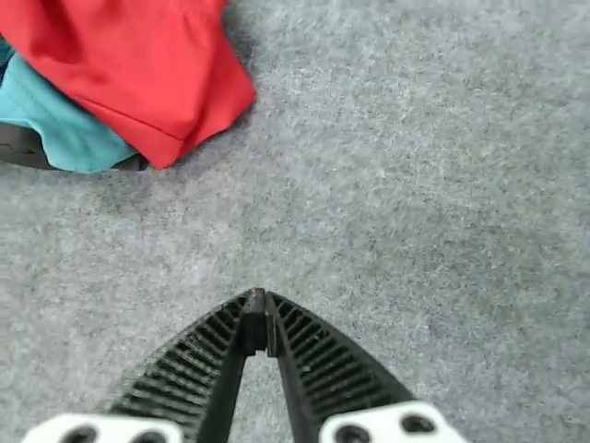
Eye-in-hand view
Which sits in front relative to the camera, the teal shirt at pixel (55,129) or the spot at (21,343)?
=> Going with the teal shirt at pixel (55,129).
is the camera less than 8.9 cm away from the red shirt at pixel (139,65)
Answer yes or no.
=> No.
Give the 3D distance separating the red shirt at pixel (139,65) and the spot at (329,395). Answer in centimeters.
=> The distance is about 15.4 cm.
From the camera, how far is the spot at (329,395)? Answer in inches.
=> Looks like 3.3 in.
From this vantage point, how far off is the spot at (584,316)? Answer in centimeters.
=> Roughly 19.2 cm from the viewpoint.
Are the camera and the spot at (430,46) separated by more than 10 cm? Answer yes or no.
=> Yes.
